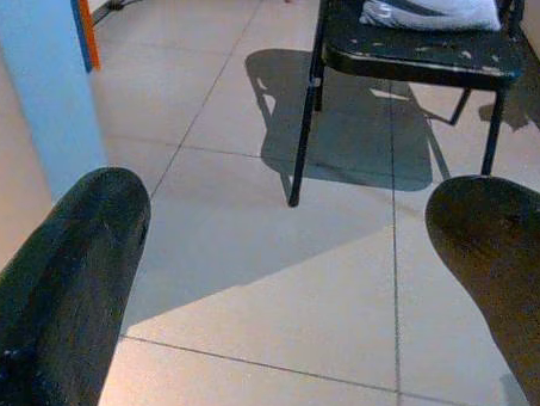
<question>Find the pale blue post. Give the pixel, then the depth in cm. If something is missing from the image, reply "none".</question>
<answer>column 29, row 42, 48.9 centimeters</answer>
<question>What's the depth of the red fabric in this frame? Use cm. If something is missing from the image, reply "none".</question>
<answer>none</answer>
<question>Tell me the distance from the viewpoint to the floor at column 273, row 281. Use cm. If something is missing from the image, reply "none".</question>
<answer>90.6</answer>
